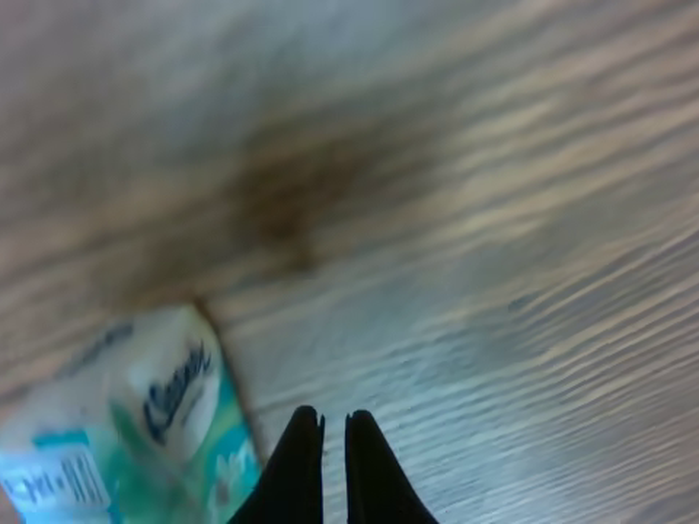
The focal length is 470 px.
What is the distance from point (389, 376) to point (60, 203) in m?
0.097

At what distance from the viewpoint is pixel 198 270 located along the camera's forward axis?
12.2 centimetres

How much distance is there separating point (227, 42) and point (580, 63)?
8.4 centimetres

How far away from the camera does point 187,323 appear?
12.3 cm

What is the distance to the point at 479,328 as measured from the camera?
13.3 cm

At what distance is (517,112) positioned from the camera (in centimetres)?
11.6

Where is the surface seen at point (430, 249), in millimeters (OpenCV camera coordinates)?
(21, -3, 125)

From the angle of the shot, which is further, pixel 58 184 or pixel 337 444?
pixel 337 444

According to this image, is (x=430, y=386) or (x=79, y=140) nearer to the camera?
(x=79, y=140)

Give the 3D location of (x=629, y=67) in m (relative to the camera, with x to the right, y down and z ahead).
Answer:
(0.069, -0.048, 0.115)

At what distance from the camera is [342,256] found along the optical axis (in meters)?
0.124

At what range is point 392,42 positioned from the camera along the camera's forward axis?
0.358ft

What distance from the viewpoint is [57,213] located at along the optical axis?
11.5 cm

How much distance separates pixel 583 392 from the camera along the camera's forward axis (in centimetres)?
14.2

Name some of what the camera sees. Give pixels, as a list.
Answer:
- tissue pack [120, 422]

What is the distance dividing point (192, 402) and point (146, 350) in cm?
1.8
